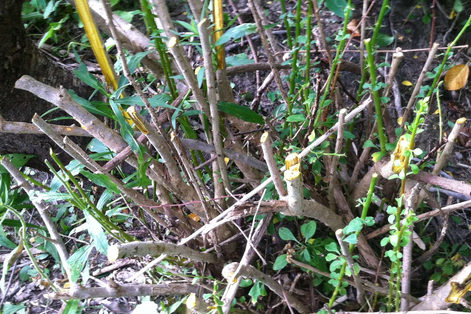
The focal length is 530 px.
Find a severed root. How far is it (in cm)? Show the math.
Position in the image: (121, 292)
Edge pixels: (46, 296), (193, 288)
Span in pixels = sqrt((193 - 46)**2 + (296 - 288)**2) = 147 px
Real span ~ 21.5 cm
Depth = focal length * real span / span in pixels = 530 * 21.5 / 147 = 77.5 cm
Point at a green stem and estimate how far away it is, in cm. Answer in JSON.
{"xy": [411, 147], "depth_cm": 72.1}
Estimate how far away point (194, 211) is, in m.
0.93
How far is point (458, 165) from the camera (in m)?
1.21
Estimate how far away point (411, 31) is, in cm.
132.2
